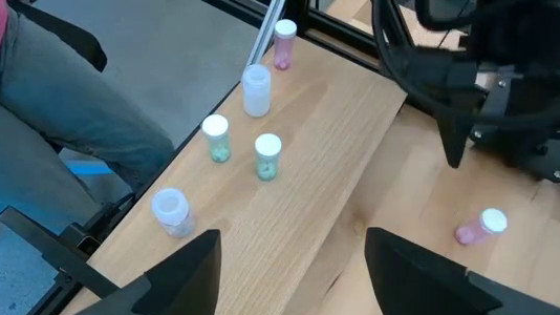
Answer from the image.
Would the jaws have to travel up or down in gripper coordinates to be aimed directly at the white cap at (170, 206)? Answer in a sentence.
In the gripper's frame, pointing straight at the white cap at (170, 206) requires the gripper to move down.
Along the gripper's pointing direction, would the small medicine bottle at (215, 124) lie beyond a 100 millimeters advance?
Yes.
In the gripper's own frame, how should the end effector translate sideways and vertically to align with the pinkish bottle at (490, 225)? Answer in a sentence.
Aligning the claw with the pinkish bottle at (490, 225) in the gripper frame takes 226 millimeters right and 108 millimeters down.
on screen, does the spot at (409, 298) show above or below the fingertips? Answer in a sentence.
The spot at (409, 298) appears below the fingertips in the picture.
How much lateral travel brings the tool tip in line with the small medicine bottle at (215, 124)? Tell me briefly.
Roughly 68 millimeters left for the small medicine bottle at (215, 124).
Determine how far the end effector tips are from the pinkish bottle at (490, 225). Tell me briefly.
338 millimeters in a straight line.
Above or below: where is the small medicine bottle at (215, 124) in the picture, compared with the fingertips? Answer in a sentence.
The small medicine bottle at (215, 124) appears above the fingertips in the picture.
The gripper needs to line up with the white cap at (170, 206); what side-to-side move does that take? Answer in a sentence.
That's 103 millimeters left.
